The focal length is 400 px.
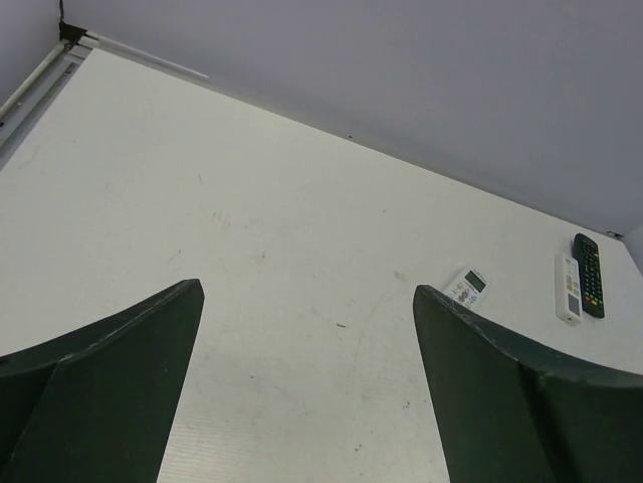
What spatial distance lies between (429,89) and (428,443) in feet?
1.714

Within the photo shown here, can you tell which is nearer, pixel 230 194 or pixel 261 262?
pixel 261 262

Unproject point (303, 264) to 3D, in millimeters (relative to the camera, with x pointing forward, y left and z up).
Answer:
(493, 19, -22)

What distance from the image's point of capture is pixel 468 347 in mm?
94

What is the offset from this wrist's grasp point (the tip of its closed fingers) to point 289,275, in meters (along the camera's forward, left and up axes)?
(0.326, 0.031, -0.018)

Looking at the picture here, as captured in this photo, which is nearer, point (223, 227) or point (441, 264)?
point (223, 227)

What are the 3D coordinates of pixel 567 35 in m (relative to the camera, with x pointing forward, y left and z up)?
(0.566, -0.359, 0.304)

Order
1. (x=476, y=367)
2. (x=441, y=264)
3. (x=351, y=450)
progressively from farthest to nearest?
(x=441, y=264)
(x=351, y=450)
(x=476, y=367)

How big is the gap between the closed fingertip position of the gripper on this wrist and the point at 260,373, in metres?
0.274

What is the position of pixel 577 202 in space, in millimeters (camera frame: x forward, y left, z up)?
(842, -555, 93)

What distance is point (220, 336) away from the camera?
400 mm

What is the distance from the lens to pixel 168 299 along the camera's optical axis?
121 mm

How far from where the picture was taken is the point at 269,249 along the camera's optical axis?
0.485 metres

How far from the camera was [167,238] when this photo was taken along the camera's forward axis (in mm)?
438

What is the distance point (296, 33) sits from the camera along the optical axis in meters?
0.581

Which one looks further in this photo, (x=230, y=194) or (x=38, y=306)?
(x=230, y=194)

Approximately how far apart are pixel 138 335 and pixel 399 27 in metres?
0.599

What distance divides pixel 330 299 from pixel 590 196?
0.681 meters

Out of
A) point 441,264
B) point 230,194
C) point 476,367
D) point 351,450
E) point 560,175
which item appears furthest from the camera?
point 560,175

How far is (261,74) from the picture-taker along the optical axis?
636 millimetres

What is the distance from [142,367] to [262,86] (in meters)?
0.624

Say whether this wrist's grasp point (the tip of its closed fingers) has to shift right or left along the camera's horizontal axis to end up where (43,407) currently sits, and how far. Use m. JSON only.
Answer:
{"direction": "left", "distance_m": 0.042}

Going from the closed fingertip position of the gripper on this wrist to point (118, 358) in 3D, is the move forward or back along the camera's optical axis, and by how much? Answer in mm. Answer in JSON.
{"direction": "back", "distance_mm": 59}

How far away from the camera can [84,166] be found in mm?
448

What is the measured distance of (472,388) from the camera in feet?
0.301

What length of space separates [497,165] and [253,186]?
502mm

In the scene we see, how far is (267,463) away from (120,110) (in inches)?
18.16
